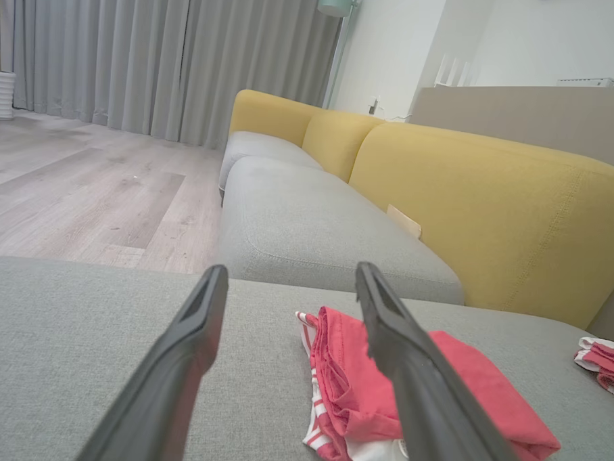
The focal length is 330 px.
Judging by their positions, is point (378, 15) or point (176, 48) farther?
point (176, 48)

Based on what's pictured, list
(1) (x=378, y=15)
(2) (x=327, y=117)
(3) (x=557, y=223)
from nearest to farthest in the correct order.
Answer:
1. (3) (x=557, y=223)
2. (2) (x=327, y=117)
3. (1) (x=378, y=15)

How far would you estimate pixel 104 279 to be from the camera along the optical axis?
38.4 centimetres

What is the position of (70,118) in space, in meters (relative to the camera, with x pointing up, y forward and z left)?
(1.136, 3.208, 2.393)

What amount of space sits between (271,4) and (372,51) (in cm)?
140.5

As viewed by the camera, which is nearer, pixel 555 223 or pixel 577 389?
pixel 577 389

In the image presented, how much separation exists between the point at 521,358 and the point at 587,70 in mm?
1375

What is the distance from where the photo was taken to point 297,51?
350.7 centimetres

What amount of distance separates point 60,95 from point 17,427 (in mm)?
4000

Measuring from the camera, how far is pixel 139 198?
5.507 feet

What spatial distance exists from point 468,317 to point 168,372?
56.6 cm

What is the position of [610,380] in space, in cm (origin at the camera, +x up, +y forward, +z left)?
(-19.6, 42.4, -39.7)

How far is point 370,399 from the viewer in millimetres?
255

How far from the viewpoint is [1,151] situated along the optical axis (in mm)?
1804

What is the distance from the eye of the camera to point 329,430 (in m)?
0.24

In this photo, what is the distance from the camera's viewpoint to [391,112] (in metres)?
2.13

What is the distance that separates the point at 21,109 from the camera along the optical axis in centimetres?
309.5

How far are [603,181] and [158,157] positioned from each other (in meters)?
2.68

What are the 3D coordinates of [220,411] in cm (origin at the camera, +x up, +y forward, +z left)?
(-14.1, 24.6, 6.8)

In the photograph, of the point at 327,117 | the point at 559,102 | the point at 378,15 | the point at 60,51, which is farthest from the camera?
the point at 60,51

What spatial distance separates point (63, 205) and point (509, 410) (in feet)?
5.44

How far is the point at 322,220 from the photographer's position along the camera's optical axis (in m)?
0.85

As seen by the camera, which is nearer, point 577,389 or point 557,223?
point 577,389
